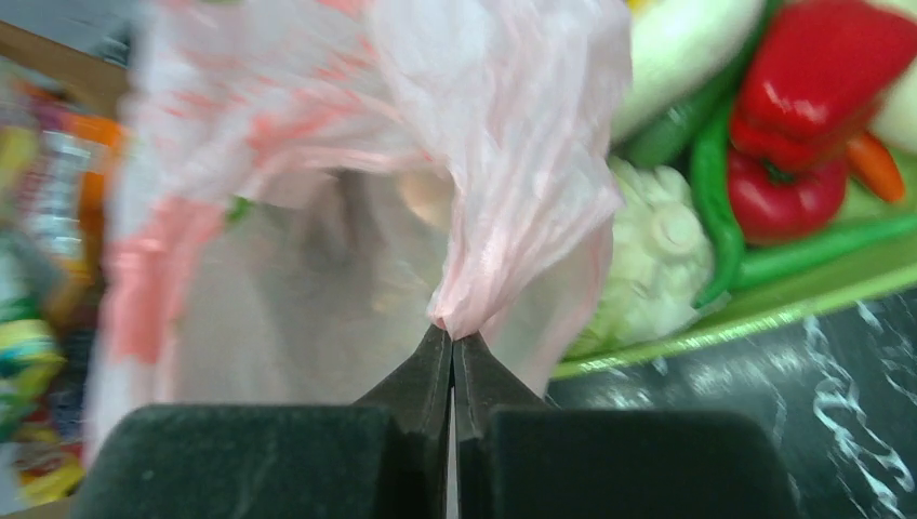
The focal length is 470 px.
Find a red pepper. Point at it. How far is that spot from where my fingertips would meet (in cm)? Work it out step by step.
Where the fingertips would meet: at (453, 324), depth ≈ 14.9 cm
Red pepper: at (838, 45), depth ≈ 22.3 cm
Ahead = object depth - fingertip depth = 22.3 - 14.9 = 7.4 cm
Right of the fingertips ≈ 18.4 cm
Down from the fingertips ≈ -12.4 cm
Straight-line distance = √(ahead² + right² + down²) = √(7.4² + 18.4² + (-12.4)²) = 23.4 cm
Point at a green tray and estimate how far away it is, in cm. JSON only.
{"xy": [877, 270], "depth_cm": 26.3}
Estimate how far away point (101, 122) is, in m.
0.331
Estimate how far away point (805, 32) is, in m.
0.230
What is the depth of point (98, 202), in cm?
35.2
